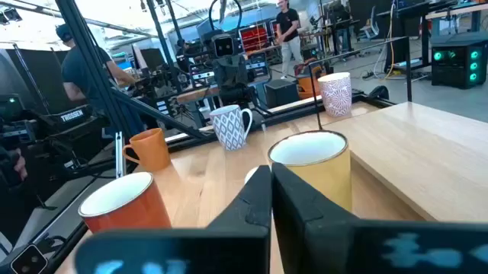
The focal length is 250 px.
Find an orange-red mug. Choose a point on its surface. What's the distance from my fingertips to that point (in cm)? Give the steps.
Where the fingertips would meet: at (269, 180), depth ≈ 10.9 cm
Orange-red mug: at (148, 144), depth ≈ 64.9 cm
Forward = object depth - fingertip depth = 64.9 - 10.9 = 54.0 cm
Right of the fingertips ≈ -26.4 cm
Down from the fingertips ≈ -0.1 cm
Distance = sqrt(forward^2 + right^2 + down^2) = sqrt(54.0^2 + (-26.4)^2 + (-0.1)^2) = 60.1 cm
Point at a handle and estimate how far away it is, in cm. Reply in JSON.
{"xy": [246, 110], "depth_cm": 68.4}
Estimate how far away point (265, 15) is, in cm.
452.3
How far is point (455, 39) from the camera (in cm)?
322.7
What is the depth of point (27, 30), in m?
3.503
